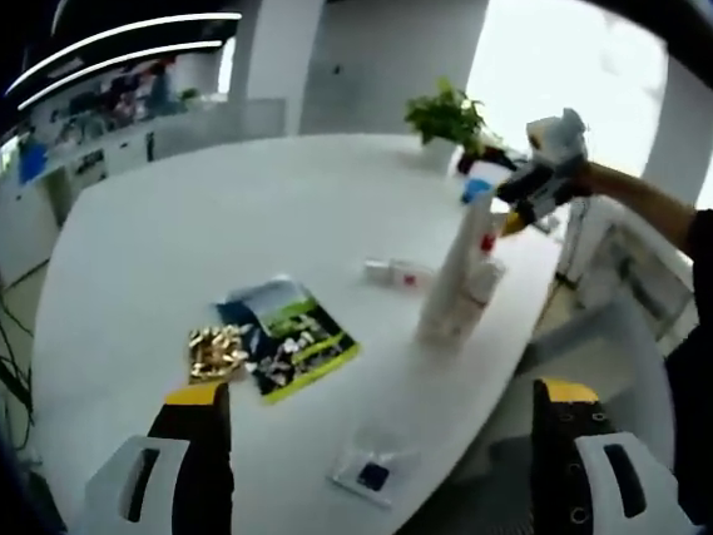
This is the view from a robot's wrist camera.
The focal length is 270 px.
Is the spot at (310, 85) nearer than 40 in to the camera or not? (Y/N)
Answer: N.
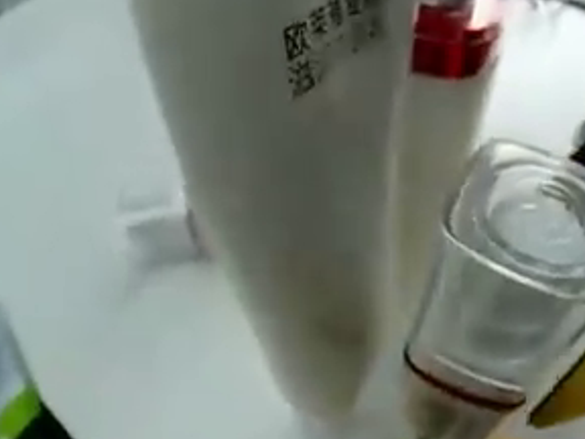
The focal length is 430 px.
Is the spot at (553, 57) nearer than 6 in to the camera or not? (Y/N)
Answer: N.
